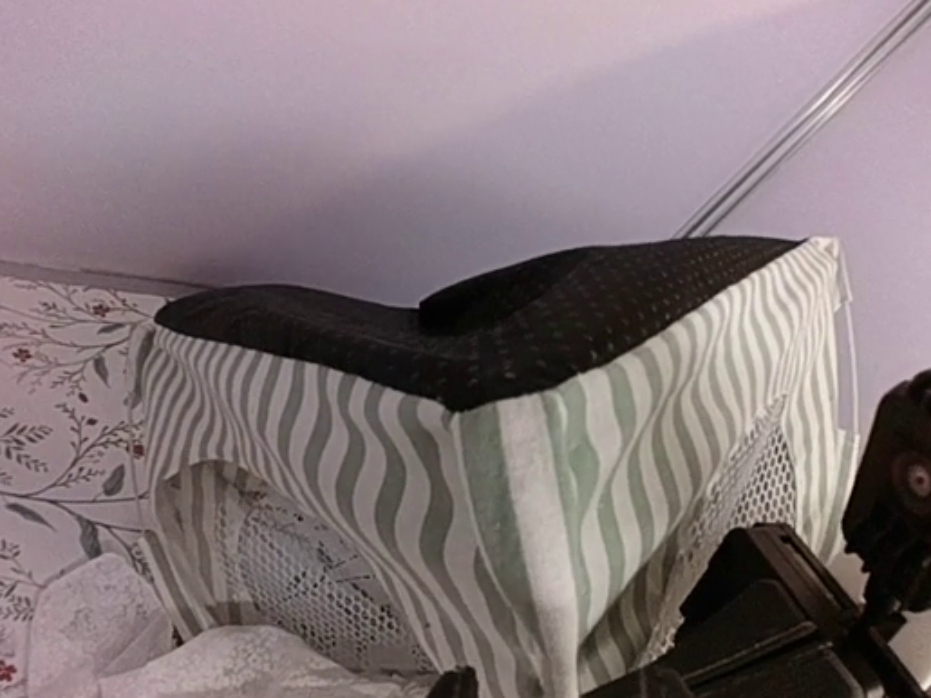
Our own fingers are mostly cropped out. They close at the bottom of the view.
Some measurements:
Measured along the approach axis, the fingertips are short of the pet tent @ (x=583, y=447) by 0.05 m.
